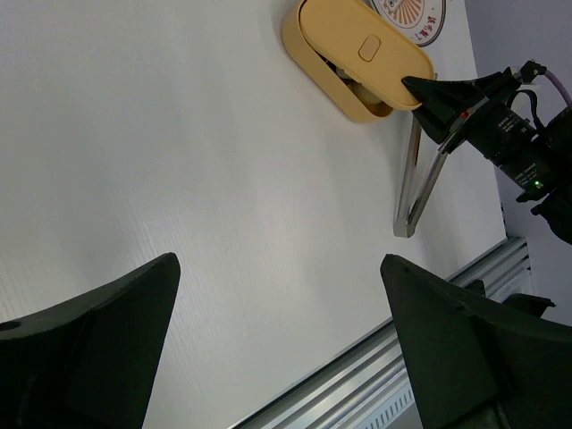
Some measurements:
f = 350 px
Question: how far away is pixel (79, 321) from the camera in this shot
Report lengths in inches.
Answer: approximately 3.0 inches

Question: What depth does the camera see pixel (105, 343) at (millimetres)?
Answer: approximately 87 millimetres

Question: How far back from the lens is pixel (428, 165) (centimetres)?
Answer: approximately 59.4 centimetres

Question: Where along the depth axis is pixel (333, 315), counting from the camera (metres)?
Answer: approximately 0.477 metres

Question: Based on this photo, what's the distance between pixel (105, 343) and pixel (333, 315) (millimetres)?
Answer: approximately 418 millimetres

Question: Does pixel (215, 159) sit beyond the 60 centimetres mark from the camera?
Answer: no

